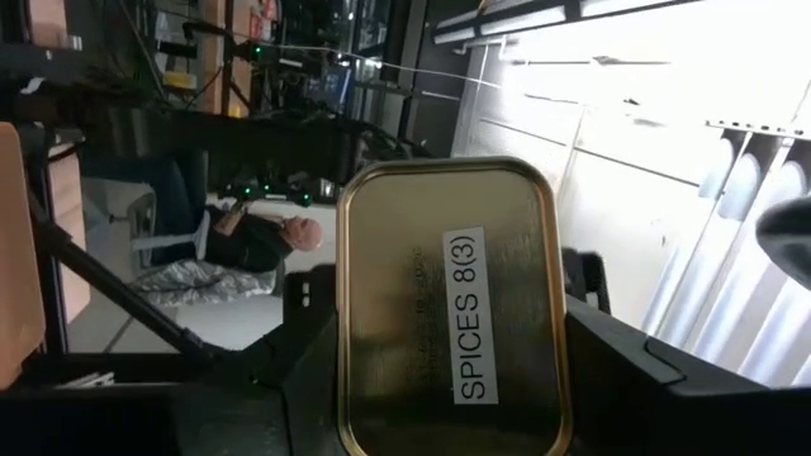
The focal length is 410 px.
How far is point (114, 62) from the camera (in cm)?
220.5
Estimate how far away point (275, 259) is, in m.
2.421
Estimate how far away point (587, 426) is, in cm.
7.8
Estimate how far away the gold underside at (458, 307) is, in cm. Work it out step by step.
Actual size ≈ 4.8 cm
Endpoints: (339, 310), (562, 306)
Size in pixels = √((562 - 339)² + (310 - 306)²) = 223 px
Distance from the camera = focal length × actual size / size in pixels = 410 × 4.8 / 223 = 8.8 cm
